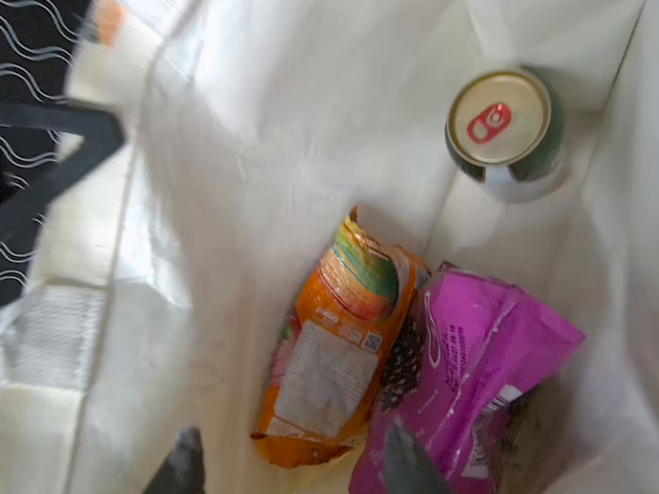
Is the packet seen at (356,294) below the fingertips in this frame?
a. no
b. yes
a
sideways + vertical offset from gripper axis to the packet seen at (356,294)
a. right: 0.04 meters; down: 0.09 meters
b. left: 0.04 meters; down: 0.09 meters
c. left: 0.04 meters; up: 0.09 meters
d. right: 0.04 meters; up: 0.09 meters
a
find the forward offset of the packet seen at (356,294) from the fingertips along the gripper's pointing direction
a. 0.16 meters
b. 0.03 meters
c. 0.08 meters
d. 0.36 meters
a
